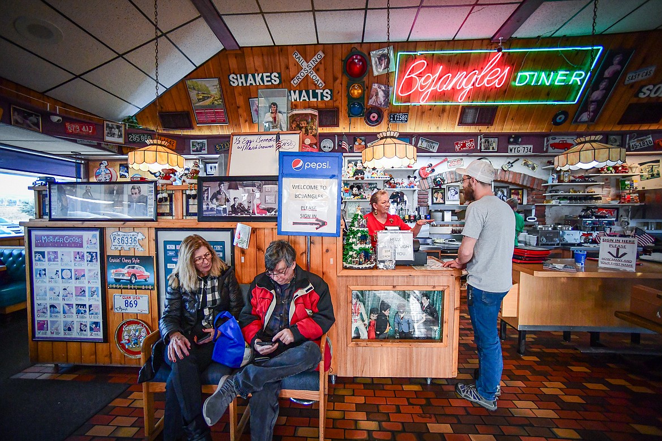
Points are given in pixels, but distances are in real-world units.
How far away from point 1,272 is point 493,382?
652cm

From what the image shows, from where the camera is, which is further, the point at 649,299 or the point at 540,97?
the point at 540,97

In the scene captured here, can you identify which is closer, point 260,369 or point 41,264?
point 260,369

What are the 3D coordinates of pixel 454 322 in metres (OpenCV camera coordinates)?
(1.10, 0.91, 2.36)

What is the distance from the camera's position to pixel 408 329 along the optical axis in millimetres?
2430

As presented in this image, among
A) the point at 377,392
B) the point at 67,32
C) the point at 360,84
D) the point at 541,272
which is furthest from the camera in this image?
the point at 360,84

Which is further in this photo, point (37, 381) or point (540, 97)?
point (540, 97)

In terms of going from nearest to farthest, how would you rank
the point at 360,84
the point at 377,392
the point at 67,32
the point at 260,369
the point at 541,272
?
the point at 260,369 → the point at 377,392 → the point at 541,272 → the point at 67,32 → the point at 360,84

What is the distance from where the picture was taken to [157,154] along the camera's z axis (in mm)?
3973

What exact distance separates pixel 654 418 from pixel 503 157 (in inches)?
212

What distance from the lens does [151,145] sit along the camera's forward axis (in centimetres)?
401

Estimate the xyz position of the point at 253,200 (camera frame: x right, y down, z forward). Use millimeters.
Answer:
(-690, -176, 2344)

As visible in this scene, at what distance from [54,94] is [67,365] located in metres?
4.74

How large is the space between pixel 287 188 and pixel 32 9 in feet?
14.2

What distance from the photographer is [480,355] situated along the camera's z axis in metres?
2.16

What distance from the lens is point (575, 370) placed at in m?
2.69

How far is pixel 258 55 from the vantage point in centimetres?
539

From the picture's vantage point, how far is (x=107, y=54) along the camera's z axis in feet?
14.3

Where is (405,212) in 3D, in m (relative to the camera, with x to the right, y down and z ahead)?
(1.73, -0.20, 6.16)

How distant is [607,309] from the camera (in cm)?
303

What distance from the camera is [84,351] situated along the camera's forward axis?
8.43 ft

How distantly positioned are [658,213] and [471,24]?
5.67 meters

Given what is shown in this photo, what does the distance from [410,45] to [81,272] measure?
6.20m
